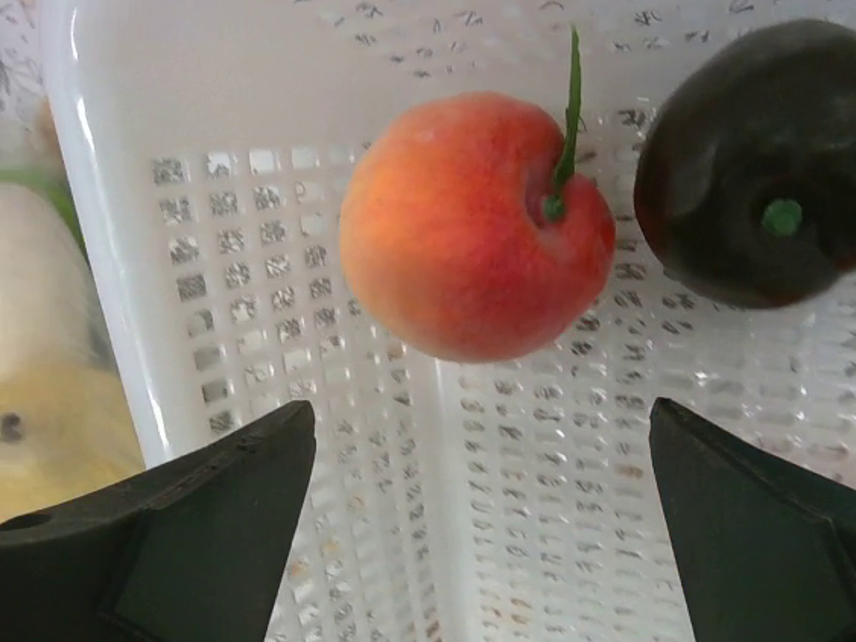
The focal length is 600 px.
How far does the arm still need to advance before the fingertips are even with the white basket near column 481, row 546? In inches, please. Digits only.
0.7

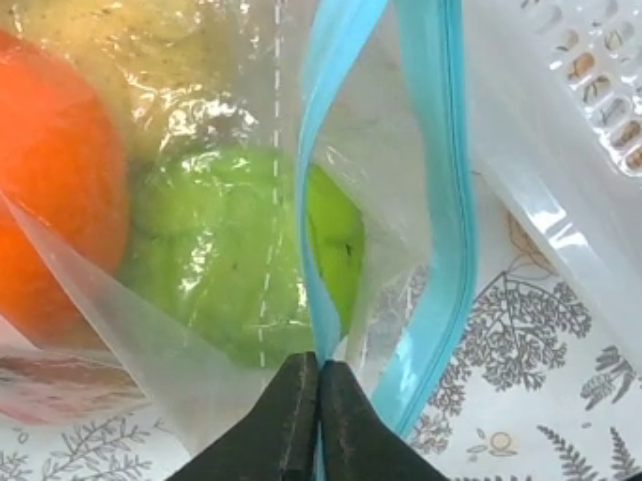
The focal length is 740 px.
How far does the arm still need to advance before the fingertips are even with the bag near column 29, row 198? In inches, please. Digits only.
0.8

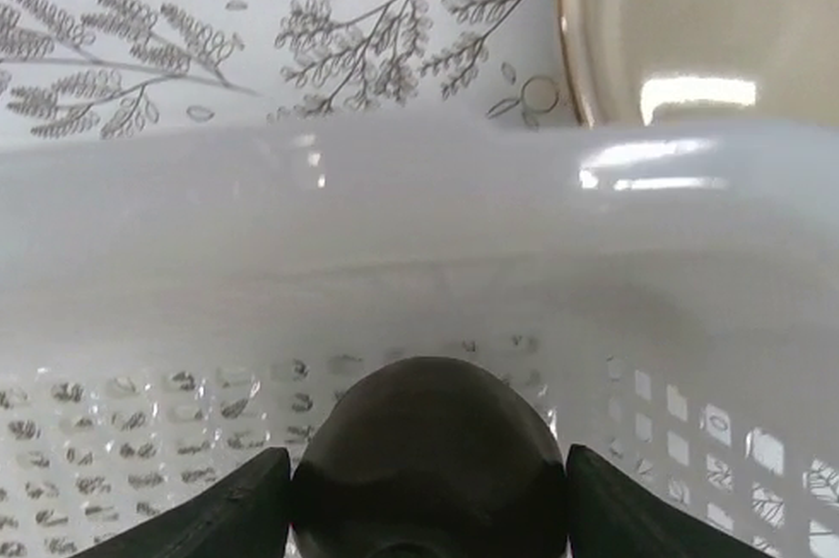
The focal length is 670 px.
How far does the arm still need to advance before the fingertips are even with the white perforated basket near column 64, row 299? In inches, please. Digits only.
1.9

